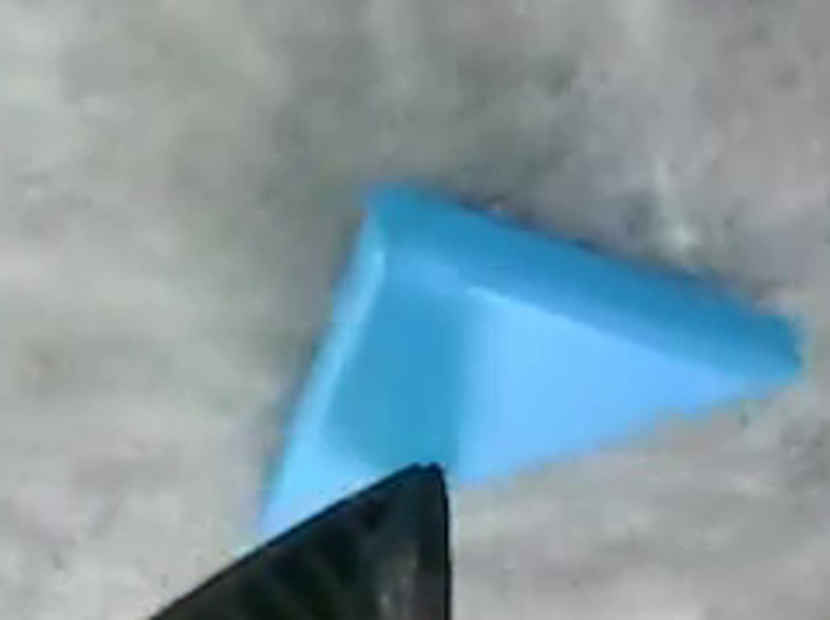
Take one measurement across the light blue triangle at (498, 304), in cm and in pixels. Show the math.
Real size ~ 2.2 cm
Opposite edges: (476, 214), (538, 459)
Size in pixels = sqrt((538 - 476)**2 + (459 - 214)**2) = 253 px
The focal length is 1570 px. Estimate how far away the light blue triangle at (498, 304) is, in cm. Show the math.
Depth = focal length * real size / size in pixels = 1570 * 2.2 / 253 = 13.7 cm
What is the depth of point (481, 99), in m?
0.122
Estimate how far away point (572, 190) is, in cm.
12.5
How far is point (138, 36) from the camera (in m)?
0.121
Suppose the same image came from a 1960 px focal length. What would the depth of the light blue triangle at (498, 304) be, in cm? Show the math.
Depth = focal length * real size / size in pixels = 1960 * 2.2 / 253 = 17.0 cm
